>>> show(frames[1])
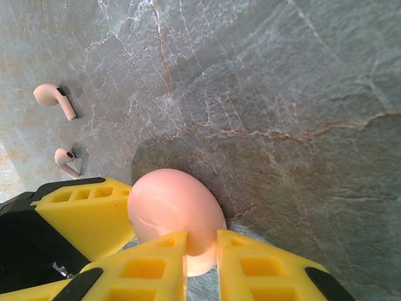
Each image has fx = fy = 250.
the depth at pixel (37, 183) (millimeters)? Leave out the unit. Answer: 429
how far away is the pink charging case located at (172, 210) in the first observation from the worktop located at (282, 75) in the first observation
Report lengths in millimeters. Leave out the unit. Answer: 62
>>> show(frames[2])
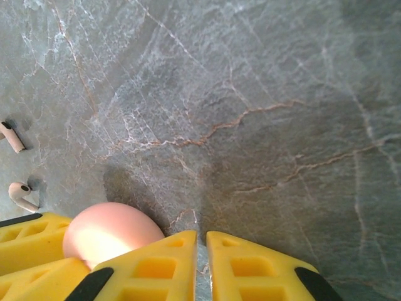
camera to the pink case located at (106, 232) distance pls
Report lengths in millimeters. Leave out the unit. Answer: 95
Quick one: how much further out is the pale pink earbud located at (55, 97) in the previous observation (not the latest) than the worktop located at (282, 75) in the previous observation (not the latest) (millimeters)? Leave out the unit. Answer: 106
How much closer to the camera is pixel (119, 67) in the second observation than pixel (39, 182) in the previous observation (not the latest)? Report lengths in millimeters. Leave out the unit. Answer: 325
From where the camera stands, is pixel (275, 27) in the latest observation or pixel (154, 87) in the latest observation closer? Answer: pixel (275, 27) in the latest observation
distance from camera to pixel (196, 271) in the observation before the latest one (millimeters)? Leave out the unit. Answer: 101
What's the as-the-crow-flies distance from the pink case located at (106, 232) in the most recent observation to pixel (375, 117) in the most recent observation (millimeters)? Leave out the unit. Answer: 94
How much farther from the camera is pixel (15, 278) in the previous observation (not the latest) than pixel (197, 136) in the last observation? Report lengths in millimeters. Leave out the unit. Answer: 49
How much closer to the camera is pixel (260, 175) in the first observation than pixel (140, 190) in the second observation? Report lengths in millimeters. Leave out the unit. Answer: 25
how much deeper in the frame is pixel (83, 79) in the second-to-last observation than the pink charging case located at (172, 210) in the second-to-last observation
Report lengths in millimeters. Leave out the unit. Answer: 49
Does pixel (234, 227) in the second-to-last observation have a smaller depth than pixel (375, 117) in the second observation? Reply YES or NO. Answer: NO
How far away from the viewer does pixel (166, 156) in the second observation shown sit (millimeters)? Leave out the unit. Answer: 87
